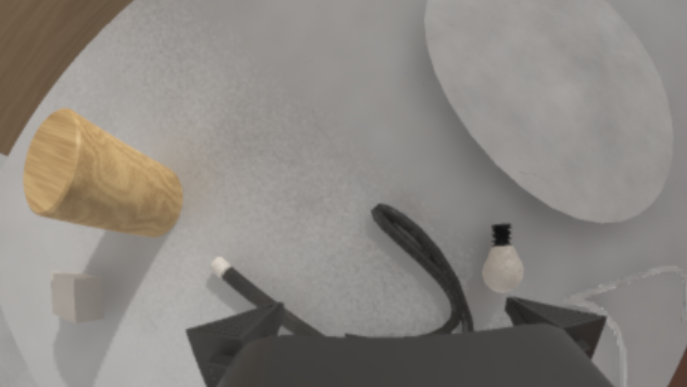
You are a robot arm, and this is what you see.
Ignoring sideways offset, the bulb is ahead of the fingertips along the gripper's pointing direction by 2.1 centimeters.
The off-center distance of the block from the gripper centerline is 18.8 centimeters left.
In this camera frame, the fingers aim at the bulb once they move up.
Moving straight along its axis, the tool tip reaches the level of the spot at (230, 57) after 7.9 centimeters.
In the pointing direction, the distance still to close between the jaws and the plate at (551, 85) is 8.4 centimeters.
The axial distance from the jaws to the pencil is 1.7 centimeters.
